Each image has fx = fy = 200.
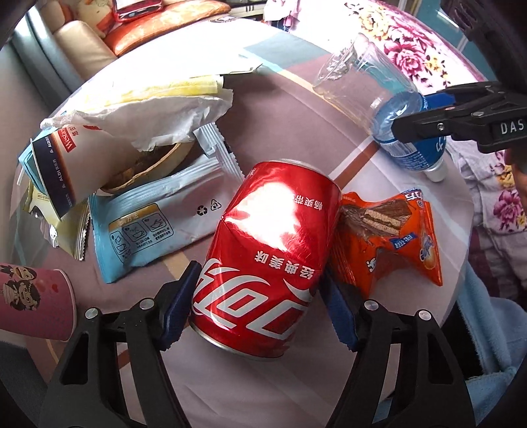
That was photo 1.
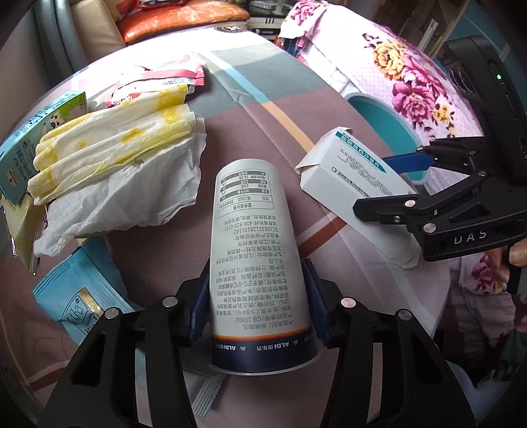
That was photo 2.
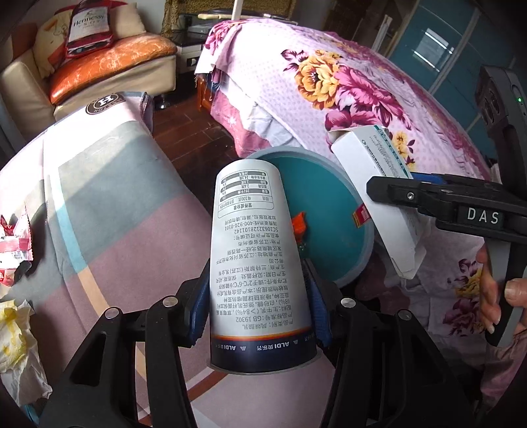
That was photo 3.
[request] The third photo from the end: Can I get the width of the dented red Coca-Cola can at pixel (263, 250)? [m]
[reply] 0.053 m
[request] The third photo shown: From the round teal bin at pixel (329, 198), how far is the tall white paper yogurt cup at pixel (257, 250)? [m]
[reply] 0.322 m
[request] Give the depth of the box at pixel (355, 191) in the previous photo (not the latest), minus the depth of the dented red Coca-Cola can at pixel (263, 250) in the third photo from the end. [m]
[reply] 0.054 m
